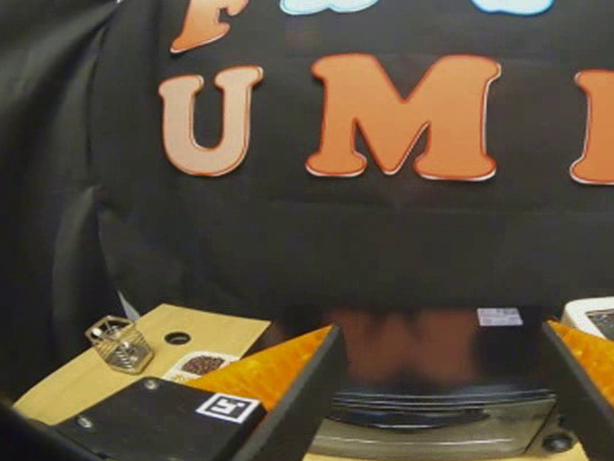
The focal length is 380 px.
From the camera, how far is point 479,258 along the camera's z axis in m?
0.62

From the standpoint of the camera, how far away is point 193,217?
83.0cm

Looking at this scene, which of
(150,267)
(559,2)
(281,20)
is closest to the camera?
(559,2)

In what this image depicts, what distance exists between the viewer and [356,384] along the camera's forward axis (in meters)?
0.32

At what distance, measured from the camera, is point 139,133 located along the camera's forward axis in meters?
0.82

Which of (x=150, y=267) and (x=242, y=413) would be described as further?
(x=150, y=267)

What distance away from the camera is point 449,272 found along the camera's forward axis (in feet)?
2.11

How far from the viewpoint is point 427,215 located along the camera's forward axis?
0.63 m

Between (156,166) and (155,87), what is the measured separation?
0.22m

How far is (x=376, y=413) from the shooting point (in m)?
0.29

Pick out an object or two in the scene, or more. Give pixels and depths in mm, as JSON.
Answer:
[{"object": "toaster oven", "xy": [432, 415], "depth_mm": 277}]

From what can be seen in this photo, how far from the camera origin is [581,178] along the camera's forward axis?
52.3 cm

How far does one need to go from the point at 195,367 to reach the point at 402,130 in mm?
618

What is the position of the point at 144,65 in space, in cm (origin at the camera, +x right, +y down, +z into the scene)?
(-43.6, -42.0, 77.2)

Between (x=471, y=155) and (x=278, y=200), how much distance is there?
37.0 centimetres

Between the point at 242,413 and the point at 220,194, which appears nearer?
the point at 242,413

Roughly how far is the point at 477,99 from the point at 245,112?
1.444 ft

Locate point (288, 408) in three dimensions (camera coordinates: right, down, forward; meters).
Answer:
(-0.009, 0.055, 0.093)
